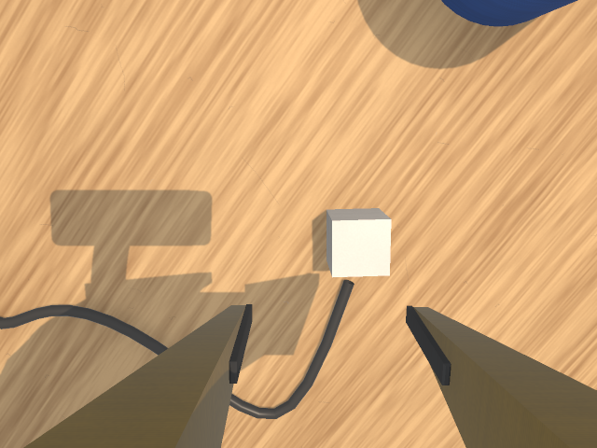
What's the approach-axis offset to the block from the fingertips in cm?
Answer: 6.4
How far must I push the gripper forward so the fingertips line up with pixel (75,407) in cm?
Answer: 8.8
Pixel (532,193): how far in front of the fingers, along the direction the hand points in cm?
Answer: 9.3
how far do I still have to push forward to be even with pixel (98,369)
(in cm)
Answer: 8.8
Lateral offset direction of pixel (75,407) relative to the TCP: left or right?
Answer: left
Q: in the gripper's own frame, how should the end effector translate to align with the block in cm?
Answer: right 1.7 and up 0.6
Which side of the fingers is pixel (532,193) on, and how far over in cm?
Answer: right 10.7
